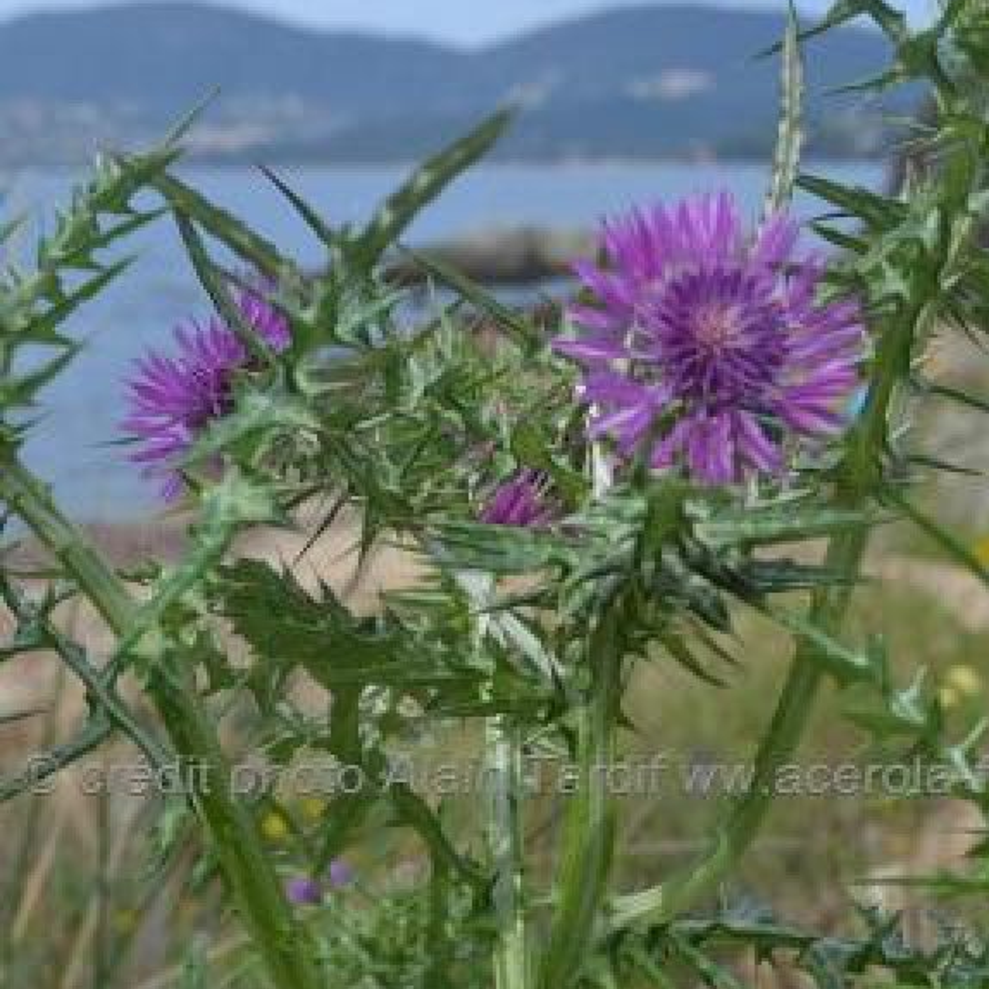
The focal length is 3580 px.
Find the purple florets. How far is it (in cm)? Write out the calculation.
Position in the image: (710, 342)
Opposite edges: (579, 266), (841, 424)
Span in pixels = sqrt((841 - 579)^2 + (424 - 266)^2) = 306 px
Actual span: about 4.1 cm
Depth = focal length * actual span / span in pixels = 3580 * 4.1 / 306 = 48.0 cm
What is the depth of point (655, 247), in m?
0.478
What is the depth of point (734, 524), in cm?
44.9
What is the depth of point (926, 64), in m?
0.496
